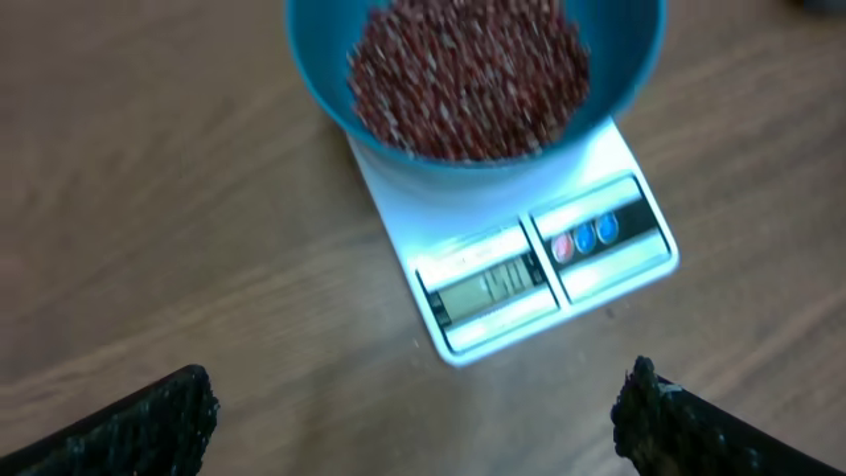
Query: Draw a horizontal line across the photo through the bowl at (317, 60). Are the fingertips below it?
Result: Yes.
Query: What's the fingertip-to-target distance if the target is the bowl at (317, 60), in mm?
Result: 175 mm.
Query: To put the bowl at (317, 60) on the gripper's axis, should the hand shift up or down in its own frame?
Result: Up.
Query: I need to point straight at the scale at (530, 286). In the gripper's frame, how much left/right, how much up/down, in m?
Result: Right 0.061 m, down 0.061 m.
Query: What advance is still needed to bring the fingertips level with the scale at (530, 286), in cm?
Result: 14.0 cm.
